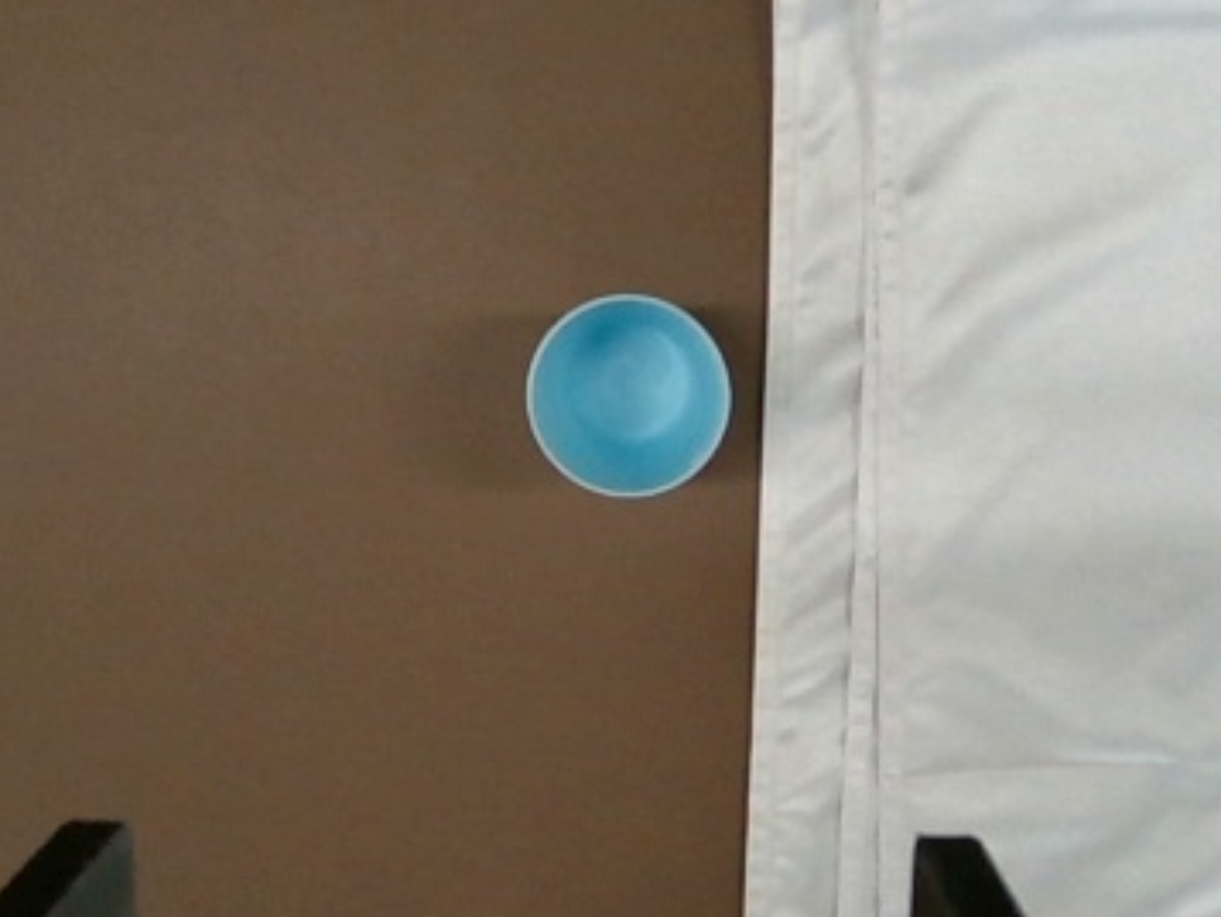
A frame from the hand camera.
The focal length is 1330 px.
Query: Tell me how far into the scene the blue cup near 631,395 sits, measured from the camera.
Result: Looks like 22.9 in.
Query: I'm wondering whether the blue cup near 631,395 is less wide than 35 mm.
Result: no
